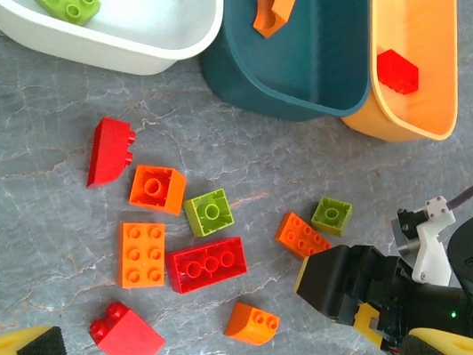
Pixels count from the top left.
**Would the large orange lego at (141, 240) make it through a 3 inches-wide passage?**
Yes.

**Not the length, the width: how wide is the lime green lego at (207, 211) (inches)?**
1.4 inches.

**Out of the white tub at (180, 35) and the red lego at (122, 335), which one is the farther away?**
The white tub.

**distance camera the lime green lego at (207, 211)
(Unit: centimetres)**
30.0 centimetres.

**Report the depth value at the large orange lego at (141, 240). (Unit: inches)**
10.3 inches.

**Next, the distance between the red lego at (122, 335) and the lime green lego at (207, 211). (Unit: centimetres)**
11.9 centimetres.

